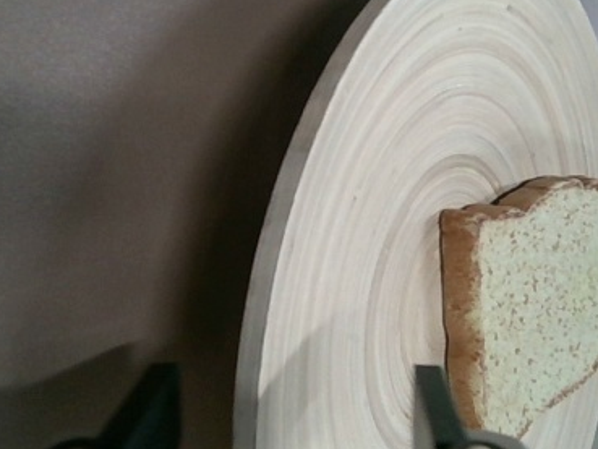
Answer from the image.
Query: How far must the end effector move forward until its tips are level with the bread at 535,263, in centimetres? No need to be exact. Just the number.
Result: 14
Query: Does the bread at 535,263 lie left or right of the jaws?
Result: right
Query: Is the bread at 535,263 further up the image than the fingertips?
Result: yes
